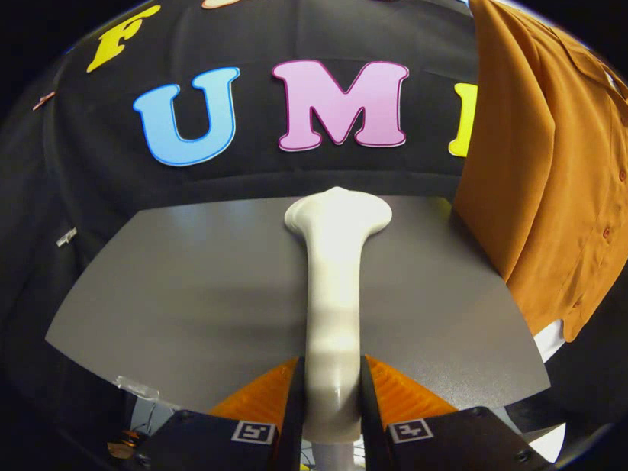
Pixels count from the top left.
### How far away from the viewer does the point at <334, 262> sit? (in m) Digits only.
0.189

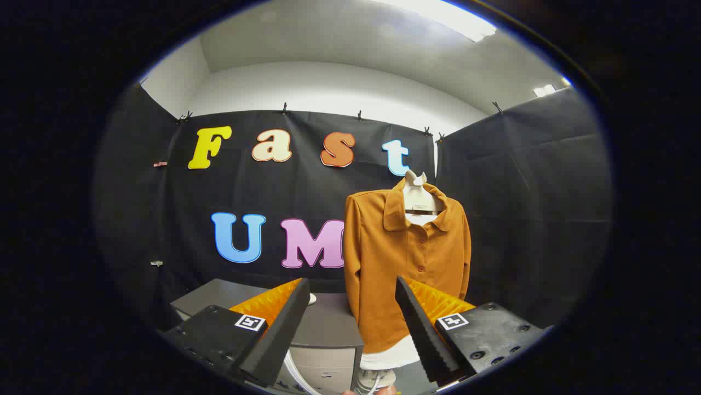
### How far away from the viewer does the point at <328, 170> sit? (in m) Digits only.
1.006

